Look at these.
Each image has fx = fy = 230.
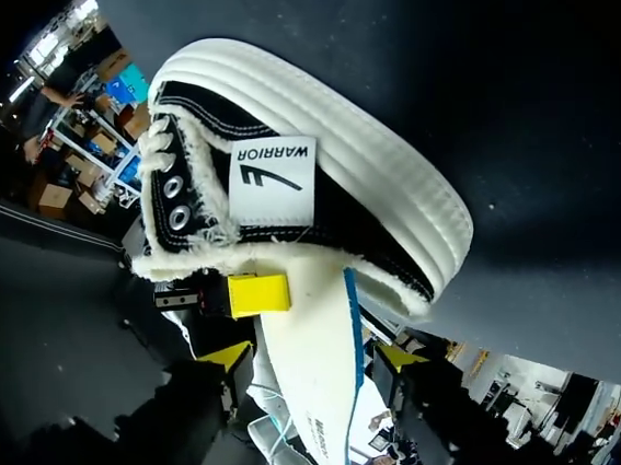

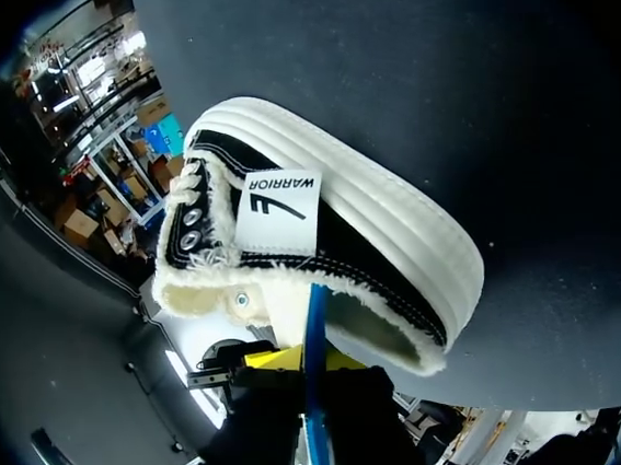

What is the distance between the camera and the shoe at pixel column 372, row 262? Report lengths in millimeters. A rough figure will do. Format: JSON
{"answer_mm": 84}
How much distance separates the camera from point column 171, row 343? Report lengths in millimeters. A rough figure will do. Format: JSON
{"answer_mm": 2848}
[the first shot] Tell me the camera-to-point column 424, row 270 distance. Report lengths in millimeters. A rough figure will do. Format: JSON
{"answer_mm": 85}
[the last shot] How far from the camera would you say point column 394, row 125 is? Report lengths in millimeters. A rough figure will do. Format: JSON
{"answer_mm": 81}
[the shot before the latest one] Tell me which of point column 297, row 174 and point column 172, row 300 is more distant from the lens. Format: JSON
{"answer": "point column 172, row 300"}
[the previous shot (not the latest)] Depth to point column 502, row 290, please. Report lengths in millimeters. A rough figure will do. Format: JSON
{"answer_mm": 97}
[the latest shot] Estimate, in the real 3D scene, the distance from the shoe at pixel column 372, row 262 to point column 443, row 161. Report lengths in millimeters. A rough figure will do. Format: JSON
{"answer_mm": 48}
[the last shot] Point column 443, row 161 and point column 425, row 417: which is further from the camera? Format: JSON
{"answer": "point column 425, row 417"}
